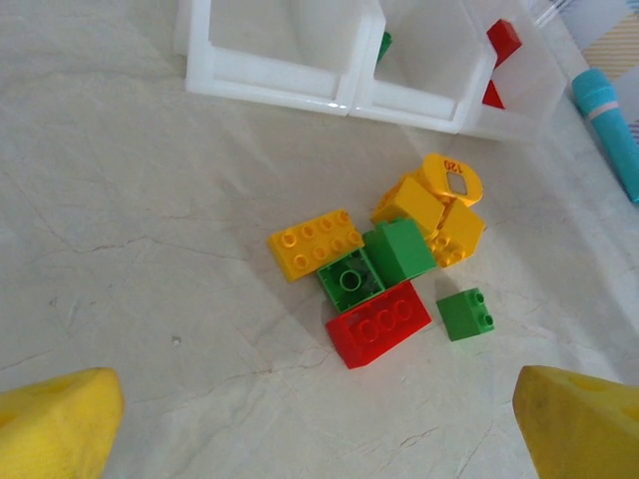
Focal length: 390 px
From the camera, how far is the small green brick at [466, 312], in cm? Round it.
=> 28
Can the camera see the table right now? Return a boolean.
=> true
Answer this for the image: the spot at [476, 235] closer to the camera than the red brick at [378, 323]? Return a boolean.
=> false
